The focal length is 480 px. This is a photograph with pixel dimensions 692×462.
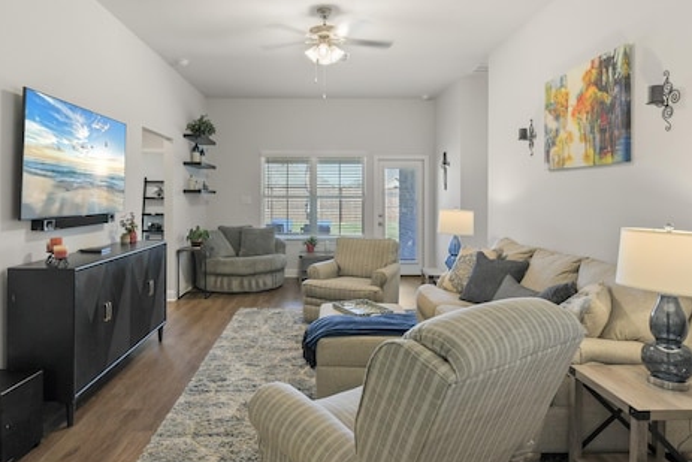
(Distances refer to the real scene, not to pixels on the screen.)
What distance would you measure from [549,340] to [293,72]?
522 cm

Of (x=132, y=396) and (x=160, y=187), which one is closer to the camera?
(x=132, y=396)

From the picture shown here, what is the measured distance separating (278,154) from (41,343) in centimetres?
530

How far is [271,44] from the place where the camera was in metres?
4.69

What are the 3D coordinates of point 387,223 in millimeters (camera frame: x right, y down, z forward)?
(665, -136, 7878)

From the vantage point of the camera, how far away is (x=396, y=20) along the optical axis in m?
4.11

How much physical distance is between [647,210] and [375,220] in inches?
201

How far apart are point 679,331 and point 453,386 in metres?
1.54

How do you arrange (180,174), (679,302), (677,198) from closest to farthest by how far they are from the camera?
(679,302)
(677,198)
(180,174)

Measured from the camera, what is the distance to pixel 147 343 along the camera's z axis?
432cm

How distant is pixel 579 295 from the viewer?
9.17ft

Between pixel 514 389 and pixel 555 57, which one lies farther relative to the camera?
pixel 555 57

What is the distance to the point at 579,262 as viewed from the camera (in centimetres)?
338

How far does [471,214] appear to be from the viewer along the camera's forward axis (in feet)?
16.9

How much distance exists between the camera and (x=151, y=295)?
402 cm

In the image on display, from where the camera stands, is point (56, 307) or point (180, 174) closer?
point (56, 307)

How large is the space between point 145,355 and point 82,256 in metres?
1.20

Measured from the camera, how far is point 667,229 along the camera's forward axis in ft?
7.04

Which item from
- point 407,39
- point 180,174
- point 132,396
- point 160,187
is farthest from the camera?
point 160,187

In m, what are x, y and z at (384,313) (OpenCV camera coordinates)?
(0.27, 0.59, 3.54)

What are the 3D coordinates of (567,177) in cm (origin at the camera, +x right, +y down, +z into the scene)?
(167, -42, 374)

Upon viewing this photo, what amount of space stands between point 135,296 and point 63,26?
2029mm

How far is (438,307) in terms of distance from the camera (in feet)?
12.2
